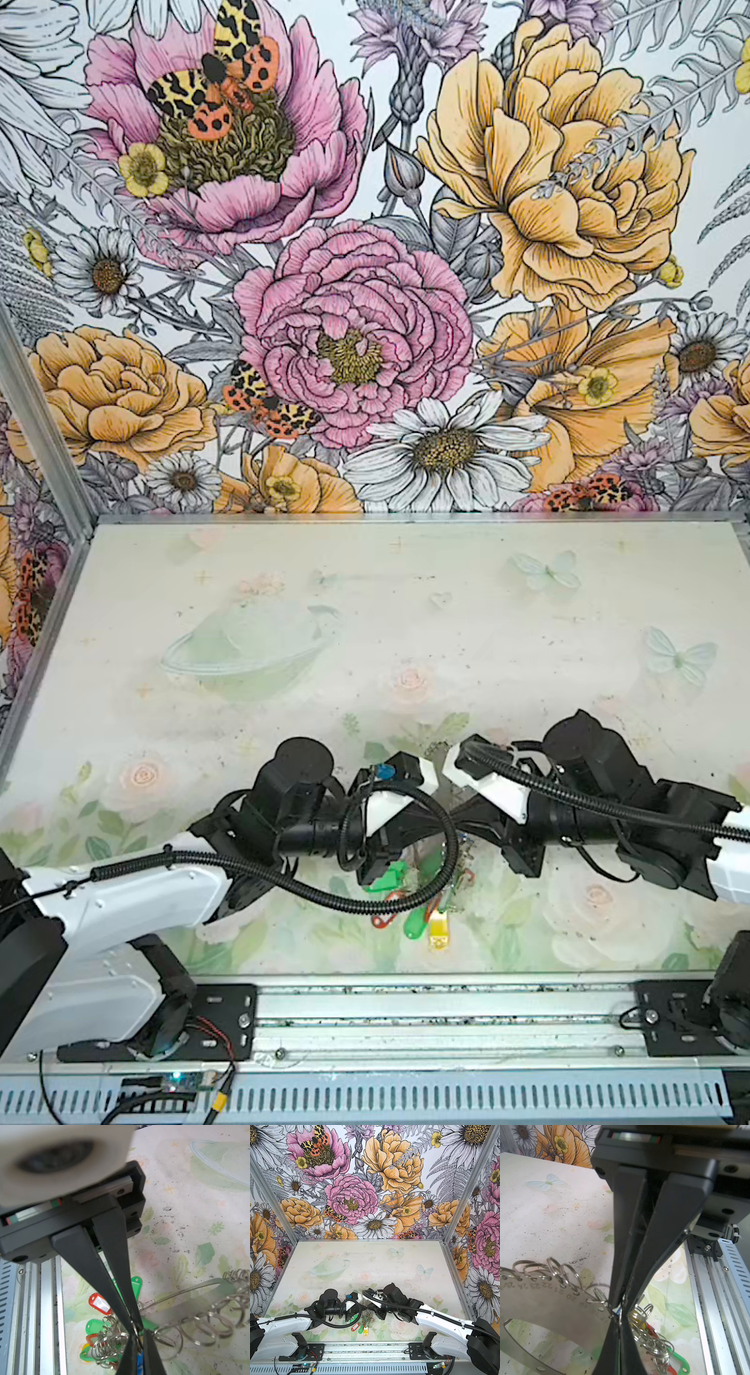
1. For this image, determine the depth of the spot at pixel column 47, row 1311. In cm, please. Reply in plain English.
The depth of the spot at pixel column 47, row 1311 is 25.3 cm.
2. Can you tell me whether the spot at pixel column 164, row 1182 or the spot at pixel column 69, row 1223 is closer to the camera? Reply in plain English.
Of the spot at pixel column 164, row 1182 and the spot at pixel column 69, row 1223, the camera is closer to the spot at pixel column 69, row 1223.
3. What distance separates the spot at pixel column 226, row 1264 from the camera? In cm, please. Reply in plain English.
The spot at pixel column 226, row 1264 has a depth from the camera of 22.1 cm.
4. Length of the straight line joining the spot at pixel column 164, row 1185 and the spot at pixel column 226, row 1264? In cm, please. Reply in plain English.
Going straight from the spot at pixel column 164, row 1185 to the spot at pixel column 226, row 1264 covers 22.5 cm.
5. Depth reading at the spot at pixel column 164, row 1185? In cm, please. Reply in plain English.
The estimated depth of the spot at pixel column 164, row 1185 from the camera is 34.6 cm.
